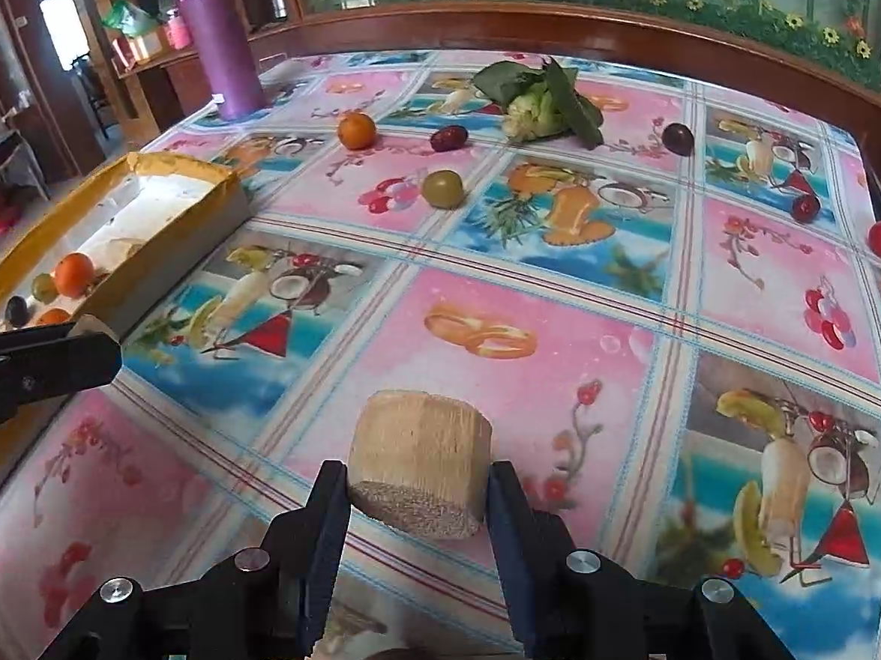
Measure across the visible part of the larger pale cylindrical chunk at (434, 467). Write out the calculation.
Real size ≈ 3.4 cm
Edges: (349, 456), (487, 474)
Size in the image = √((487 − 349)² + (474 − 456)²) = 139 px
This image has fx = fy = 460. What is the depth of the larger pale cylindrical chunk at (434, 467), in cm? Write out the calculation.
Distance = focal length × real size / size in the image = 460 × 3.4 / 139 = 11.3 cm
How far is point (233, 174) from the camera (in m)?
0.275
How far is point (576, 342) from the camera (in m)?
0.197
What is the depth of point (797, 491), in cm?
13.3
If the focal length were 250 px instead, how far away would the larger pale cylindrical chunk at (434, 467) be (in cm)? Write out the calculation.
Distance = focal length × real size / size in the image = 250 × 3.4 / 139 = 6.1 cm
